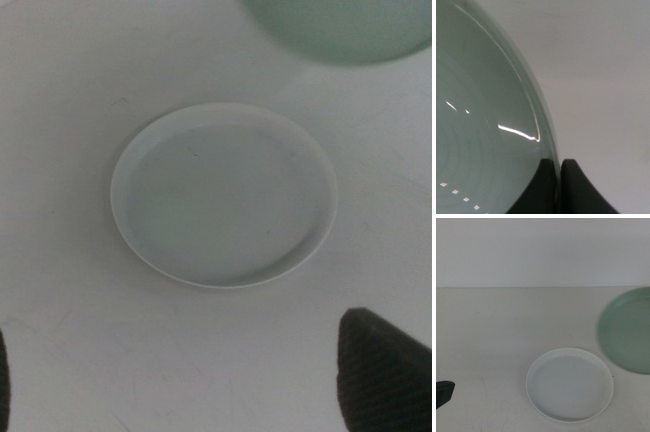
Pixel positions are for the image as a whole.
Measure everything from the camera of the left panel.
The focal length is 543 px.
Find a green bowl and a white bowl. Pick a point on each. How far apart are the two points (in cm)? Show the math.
Green bowl: at (353, 29), depth ≈ 38.4 cm
White bowl: at (223, 196), depth ≈ 46.4 cm
Offset in the image plane ≈ 14.0 cm
Depth offset = 46.4 - 38.4 = 8.0 cm
Straight-line distance = sqrt(offset in the image plane^2 + depth offset^2) = sqrt(14.0^2 + 8.0^2) = 16.1 cm
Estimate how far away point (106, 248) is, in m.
0.451
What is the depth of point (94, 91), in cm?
56.5
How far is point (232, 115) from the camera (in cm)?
51.1
